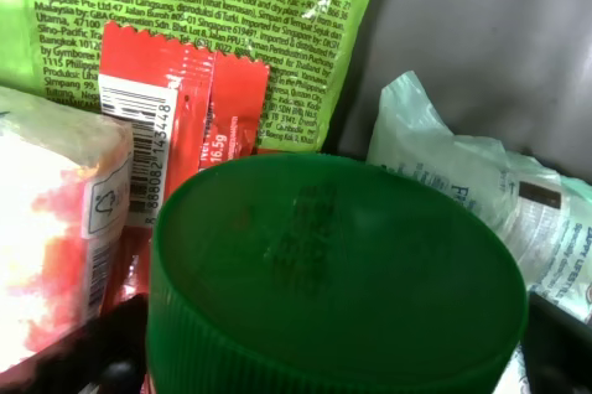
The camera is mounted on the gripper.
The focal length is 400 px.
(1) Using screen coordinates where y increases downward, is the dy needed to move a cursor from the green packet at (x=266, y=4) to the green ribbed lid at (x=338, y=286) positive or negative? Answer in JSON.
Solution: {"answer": "positive"}
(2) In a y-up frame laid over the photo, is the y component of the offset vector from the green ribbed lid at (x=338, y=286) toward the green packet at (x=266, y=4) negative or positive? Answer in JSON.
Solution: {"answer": "positive"}
